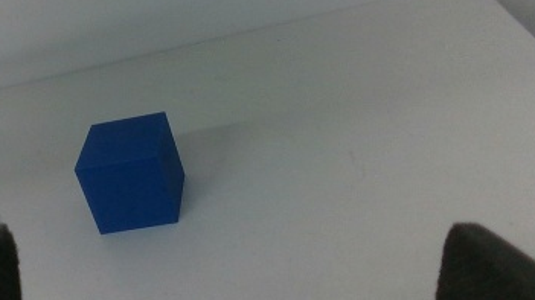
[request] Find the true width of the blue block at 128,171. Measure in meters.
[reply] 0.064 m
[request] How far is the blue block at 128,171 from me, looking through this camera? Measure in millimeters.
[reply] 399 mm
